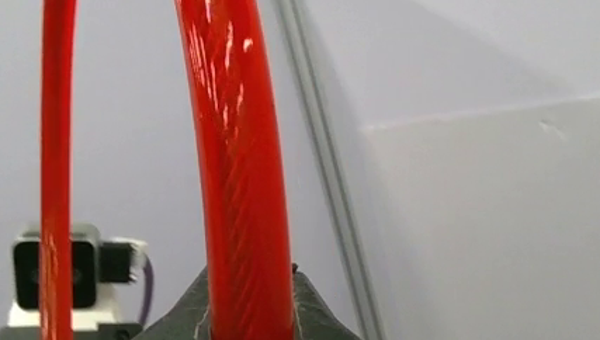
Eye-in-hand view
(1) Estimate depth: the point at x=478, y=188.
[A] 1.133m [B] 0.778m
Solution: B
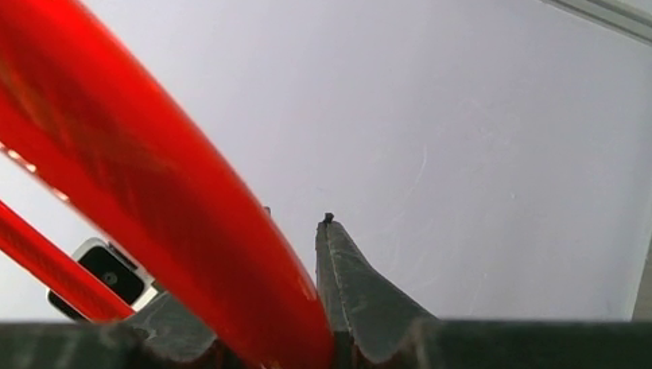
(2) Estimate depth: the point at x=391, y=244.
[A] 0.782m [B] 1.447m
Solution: A
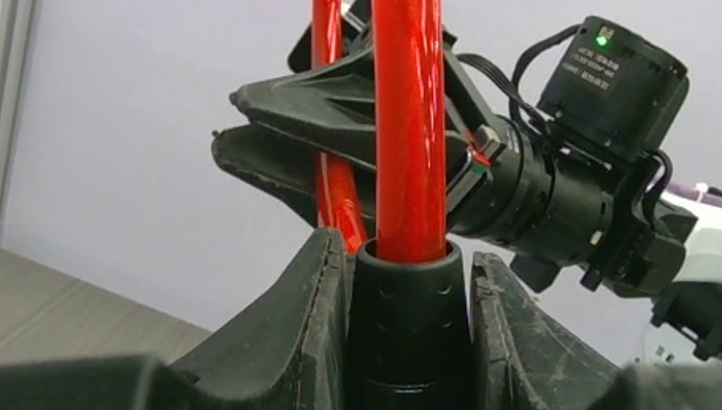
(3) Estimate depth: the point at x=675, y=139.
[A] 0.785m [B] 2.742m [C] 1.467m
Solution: A
